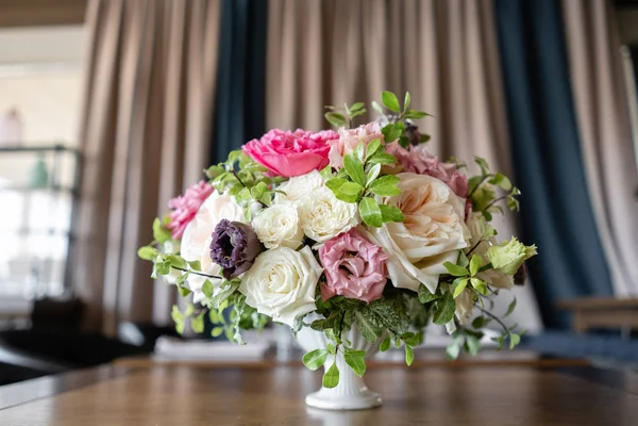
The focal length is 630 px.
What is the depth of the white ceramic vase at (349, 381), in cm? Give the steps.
Edge pixels: (297, 343), (377, 343)
True span ~ 11.3 cm
Apparent span = 377 - 297 = 80 px
Depth = focal length * true span / apparent span = 630 * 11.3 / 80 = 89.0 cm
